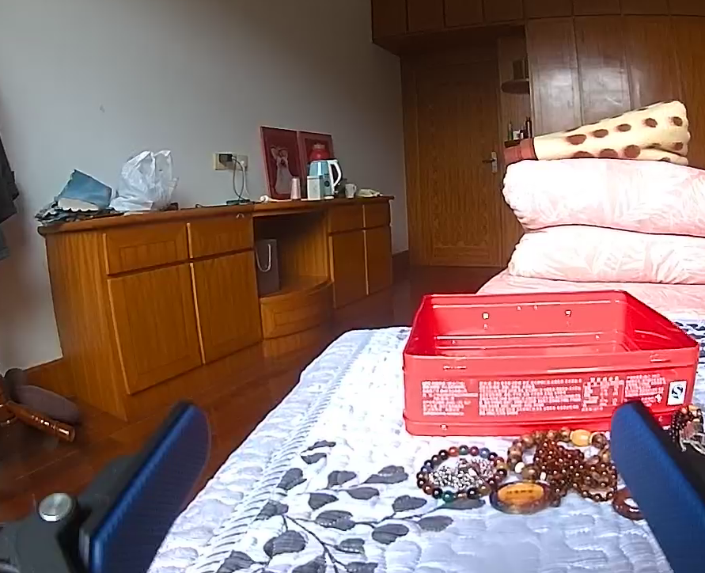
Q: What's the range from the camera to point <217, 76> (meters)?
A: About 2.429 m.
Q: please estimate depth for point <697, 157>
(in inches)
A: About 111.5 in.
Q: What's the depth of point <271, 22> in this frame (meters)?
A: About 2.766 m.
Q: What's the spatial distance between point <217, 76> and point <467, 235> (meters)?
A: About 2.672 m.
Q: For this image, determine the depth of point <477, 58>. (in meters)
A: About 3.926 m.
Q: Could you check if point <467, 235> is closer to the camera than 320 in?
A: Yes.
